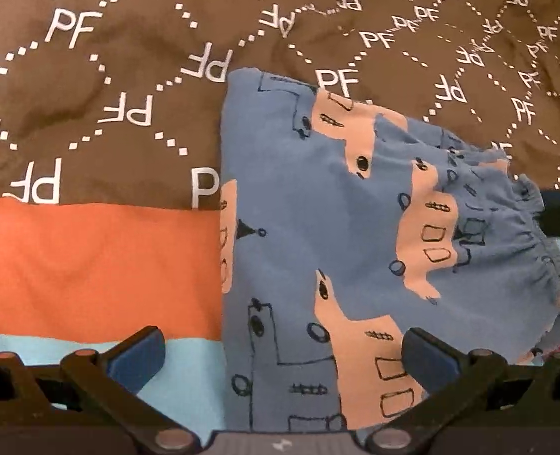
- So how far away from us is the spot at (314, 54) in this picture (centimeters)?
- about 27.3 cm
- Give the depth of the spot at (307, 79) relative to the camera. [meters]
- about 0.260 m
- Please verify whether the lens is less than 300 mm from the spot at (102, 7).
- yep
